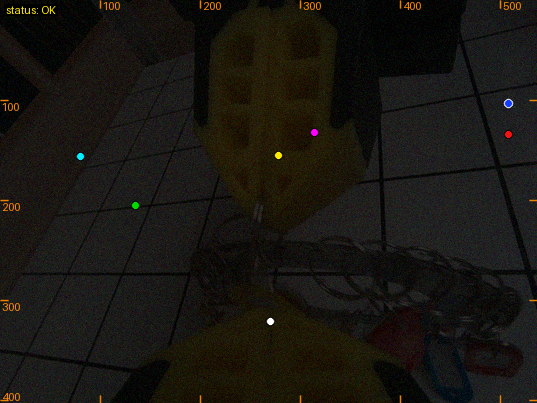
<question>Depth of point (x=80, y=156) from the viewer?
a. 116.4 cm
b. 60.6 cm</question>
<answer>b. 60.6 cm</answer>
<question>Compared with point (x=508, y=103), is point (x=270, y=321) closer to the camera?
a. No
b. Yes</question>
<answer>b. Yes</answer>
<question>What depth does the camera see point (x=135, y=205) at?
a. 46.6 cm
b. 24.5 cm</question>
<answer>a. 46.6 cm</answer>
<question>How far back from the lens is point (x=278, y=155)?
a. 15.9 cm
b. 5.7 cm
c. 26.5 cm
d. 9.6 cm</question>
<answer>d. 9.6 cm</answer>
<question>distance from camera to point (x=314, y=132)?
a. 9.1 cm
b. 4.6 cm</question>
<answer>a. 9.1 cm</answer>
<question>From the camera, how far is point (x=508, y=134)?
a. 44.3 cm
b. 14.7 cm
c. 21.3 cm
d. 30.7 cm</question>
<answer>d. 30.7 cm</answer>
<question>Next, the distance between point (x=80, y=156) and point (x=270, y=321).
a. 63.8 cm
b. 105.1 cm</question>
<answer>a. 63.8 cm</answer>
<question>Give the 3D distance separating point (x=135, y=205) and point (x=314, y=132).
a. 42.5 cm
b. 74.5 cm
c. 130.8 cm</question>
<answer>a. 42.5 cm</answer>
